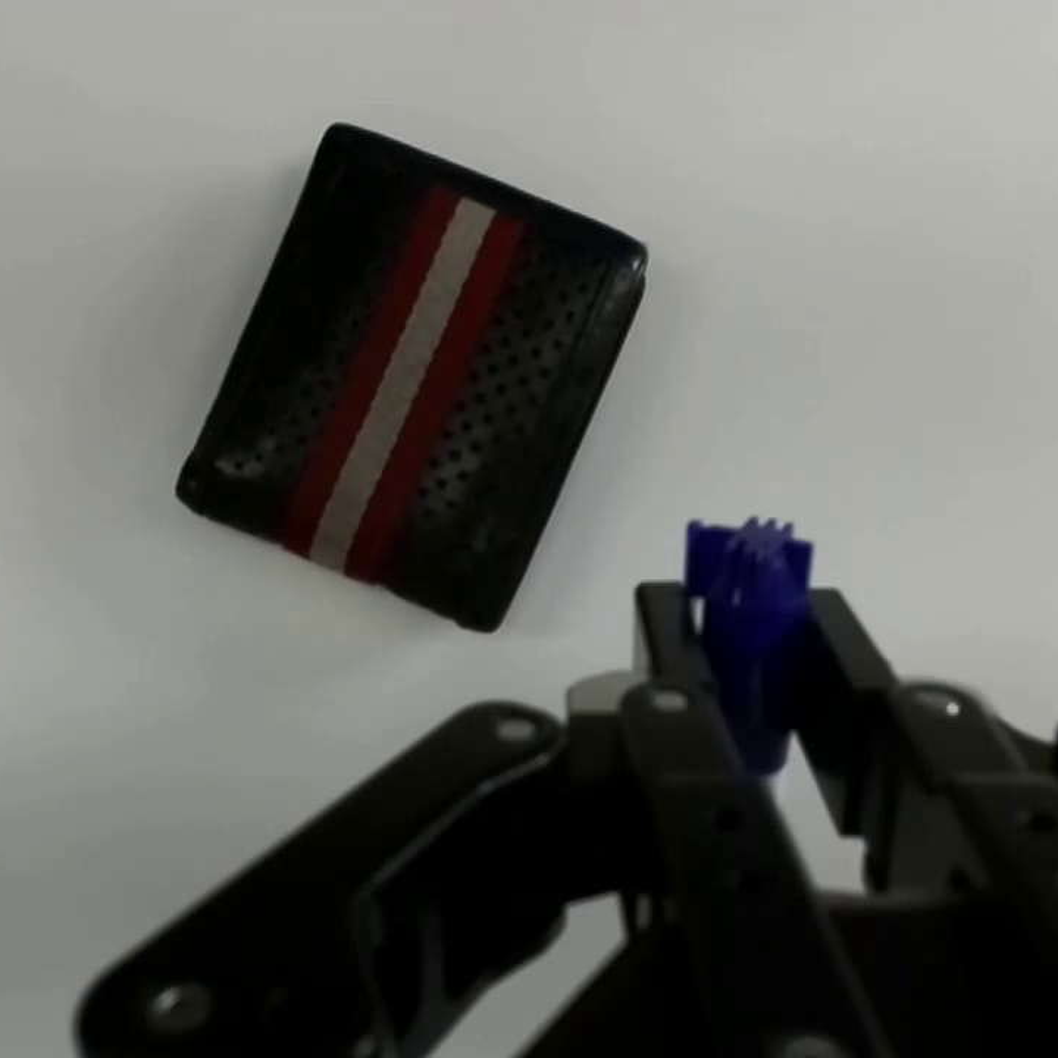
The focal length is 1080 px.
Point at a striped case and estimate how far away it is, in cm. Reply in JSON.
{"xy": [432, 340], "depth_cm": 26.5}
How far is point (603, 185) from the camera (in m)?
0.288
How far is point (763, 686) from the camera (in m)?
0.152
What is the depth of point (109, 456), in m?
0.285
